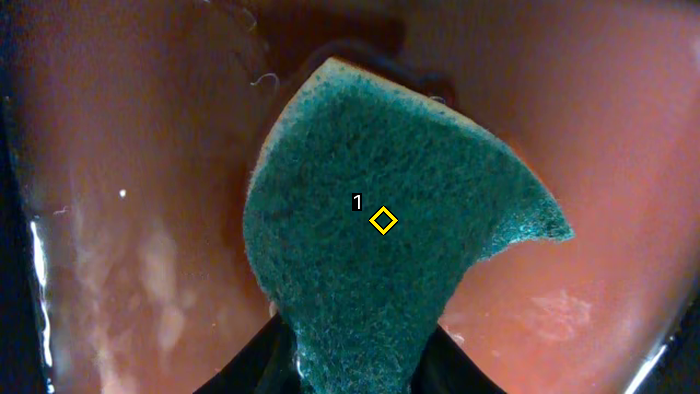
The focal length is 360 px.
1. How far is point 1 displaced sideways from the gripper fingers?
0.7 centimeters right
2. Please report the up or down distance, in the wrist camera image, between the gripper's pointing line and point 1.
3.9 centimeters up
